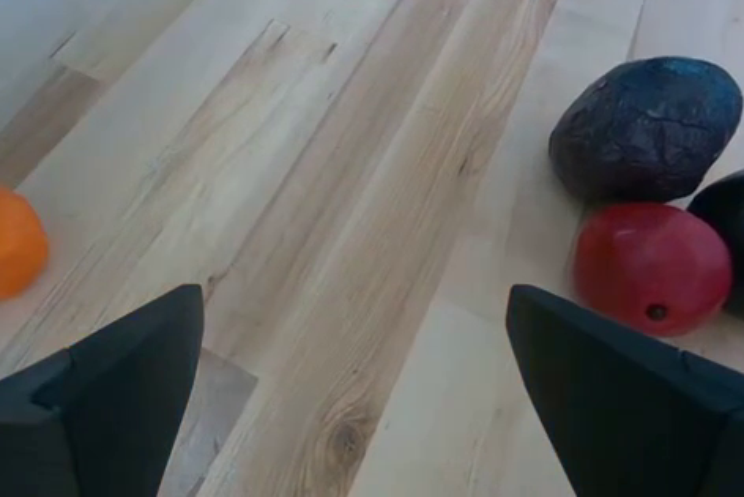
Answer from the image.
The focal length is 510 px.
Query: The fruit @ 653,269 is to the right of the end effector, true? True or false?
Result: True
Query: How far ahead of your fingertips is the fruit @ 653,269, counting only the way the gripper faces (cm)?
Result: 5.3cm
